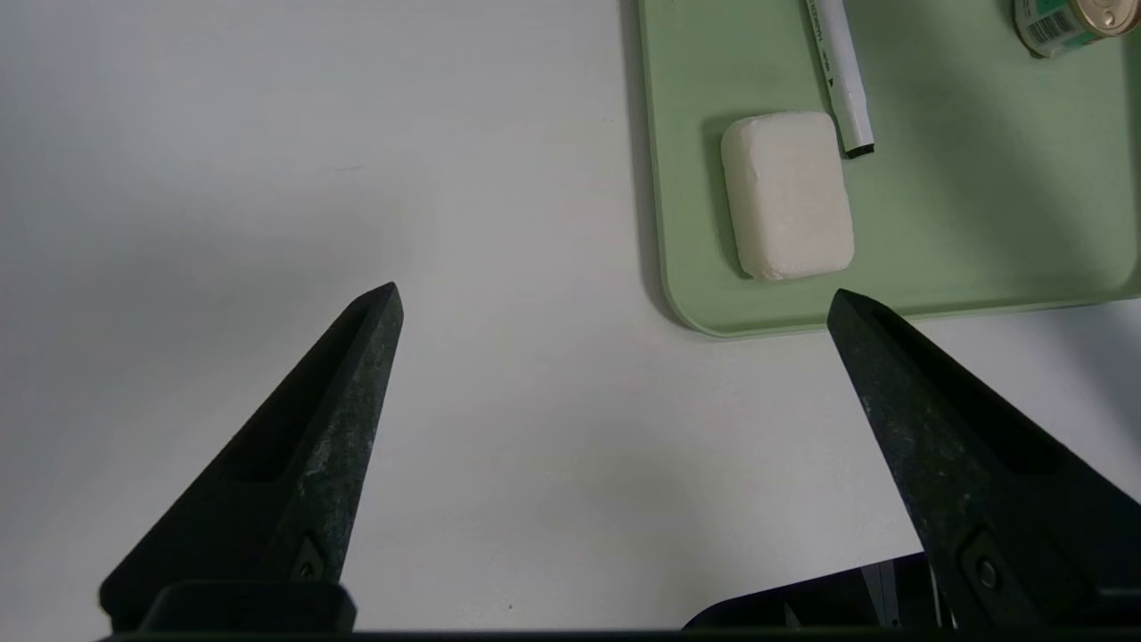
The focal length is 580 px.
Someone sees this photo reflected in a mirror. Which half, right or left, should they look at to find the soap bar? Return JSON. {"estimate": "left"}
Moving the soap bar which way, right or left, would make it more off-centre in the picture? Return JSON. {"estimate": "right"}
